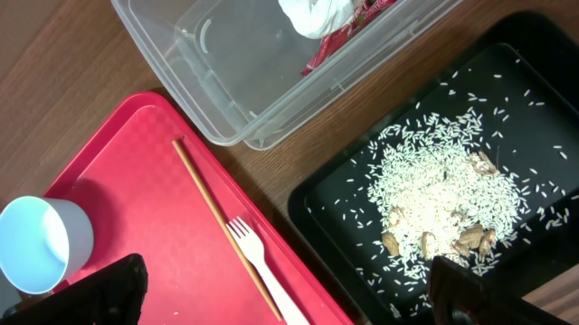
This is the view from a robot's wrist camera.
> How far forward is the red tray at (x=137, y=181), measured from the fingertips along where the gripper points?
Approximately 10.2in.
> In the wrist image, what vertical offset does the black tray at (x=543, y=100) have from the end effector's pointing axis?
Up: 0.5in.
> How far to the left or right of where the gripper is pointing is the black tray at (x=543, y=100)?
Right: 9.2in.
> If the hand keeps moving straight where it points, how far until the fingertips are level with the chopstick at (x=213, y=207)?
Approximately 8.6in.
> If we only count the gripper's forward direction, how far is the black tray at (x=543, y=100) from the fingertips?
Approximately 7.7in.
